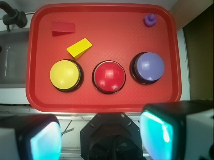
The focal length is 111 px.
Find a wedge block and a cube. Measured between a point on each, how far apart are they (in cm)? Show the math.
Wedge block: pixel (62, 28), depth: about 29.8 cm
Cube: pixel (79, 47), depth: about 28.3 cm
Difference across the image: about 7.8 cm
Depth difference = 29.8 - 28.3 = 1.5 cm
Distance = sqrt(difference across the image^2 + depth difference^2) = sqrt(7.8^2 + 1.5^2) = 7.9 cm
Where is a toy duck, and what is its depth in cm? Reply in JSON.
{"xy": [150, 20], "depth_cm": 29.7}
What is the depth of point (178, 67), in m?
0.293
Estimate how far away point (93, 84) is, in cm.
29.2
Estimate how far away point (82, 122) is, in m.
0.286
